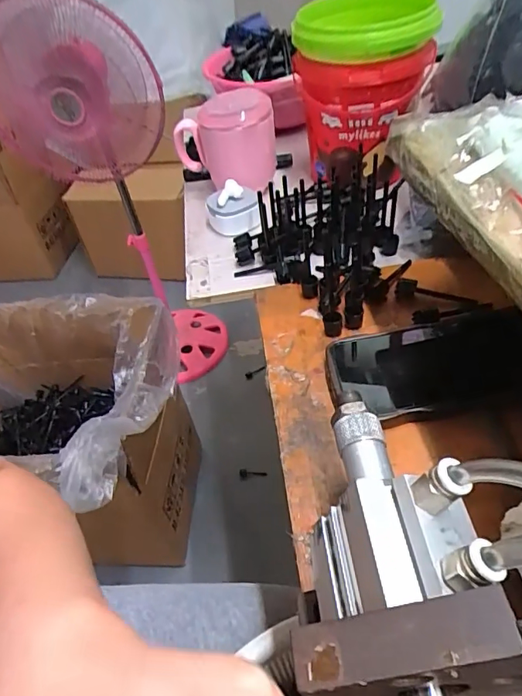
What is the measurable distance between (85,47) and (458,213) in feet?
2.93

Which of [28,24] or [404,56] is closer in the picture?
[404,56]

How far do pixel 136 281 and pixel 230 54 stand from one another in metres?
1.10

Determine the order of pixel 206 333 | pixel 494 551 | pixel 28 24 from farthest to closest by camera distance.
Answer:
pixel 206 333 → pixel 28 24 → pixel 494 551

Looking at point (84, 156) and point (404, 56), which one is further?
point (84, 156)

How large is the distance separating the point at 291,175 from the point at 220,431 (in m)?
0.77

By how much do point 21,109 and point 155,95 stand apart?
0.26 meters

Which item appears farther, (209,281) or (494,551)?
(209,281)

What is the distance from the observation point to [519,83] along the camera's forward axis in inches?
13.52

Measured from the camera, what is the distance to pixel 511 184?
0.24 meters

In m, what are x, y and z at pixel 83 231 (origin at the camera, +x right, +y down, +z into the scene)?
(-0.608, -0.392, 1.676)

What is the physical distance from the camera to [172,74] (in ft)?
5.37

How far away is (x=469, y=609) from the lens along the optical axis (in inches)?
5.69

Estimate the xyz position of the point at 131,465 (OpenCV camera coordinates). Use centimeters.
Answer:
(-19.8, 18.2, 72.7)

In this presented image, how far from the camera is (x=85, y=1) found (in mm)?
819

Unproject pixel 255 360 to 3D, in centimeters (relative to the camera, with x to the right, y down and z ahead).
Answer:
(-1.6, 3.9, 135.7)

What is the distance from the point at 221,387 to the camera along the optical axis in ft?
4.34

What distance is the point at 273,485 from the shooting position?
110.1 centimetres

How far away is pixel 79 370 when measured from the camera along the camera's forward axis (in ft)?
3.46

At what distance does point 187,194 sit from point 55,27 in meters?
0.56

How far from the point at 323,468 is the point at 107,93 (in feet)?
3.20

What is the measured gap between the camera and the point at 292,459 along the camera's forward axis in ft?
1.03

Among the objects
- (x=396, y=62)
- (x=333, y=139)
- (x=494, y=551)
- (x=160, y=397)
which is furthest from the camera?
(x=160, y=397)
